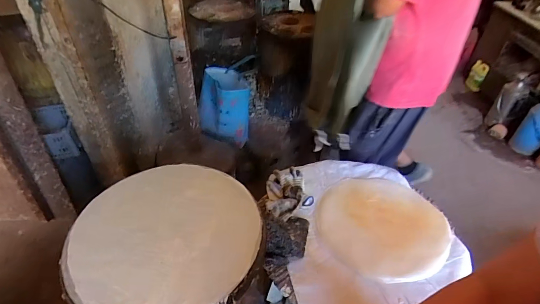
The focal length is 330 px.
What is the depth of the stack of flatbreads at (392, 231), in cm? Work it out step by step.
Opposite edges: (317, 232), (452, 232)
Physical size ≈ 40.3 cm
Size in the image = 452 - 317 = 135 px
Depth = focal length × physical size / size in the image = 330 × 40.3 / 135 = 98.5 cm
